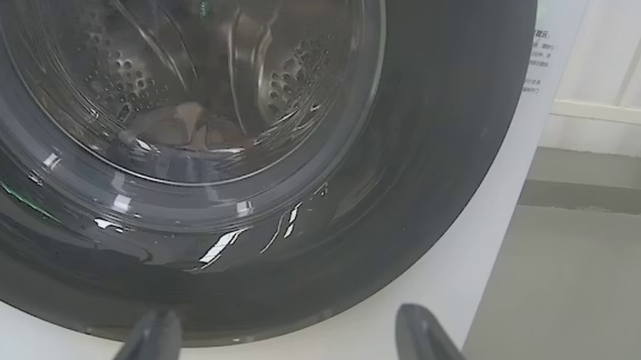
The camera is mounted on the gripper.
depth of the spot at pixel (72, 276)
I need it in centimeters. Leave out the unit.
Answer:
40.4
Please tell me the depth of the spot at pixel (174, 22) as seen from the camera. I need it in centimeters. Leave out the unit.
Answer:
40.1
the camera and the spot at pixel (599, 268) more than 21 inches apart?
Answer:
Yes
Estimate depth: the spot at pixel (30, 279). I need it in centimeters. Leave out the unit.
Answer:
39.6
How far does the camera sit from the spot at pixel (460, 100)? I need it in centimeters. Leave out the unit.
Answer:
37.0
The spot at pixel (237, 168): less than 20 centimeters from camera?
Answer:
No
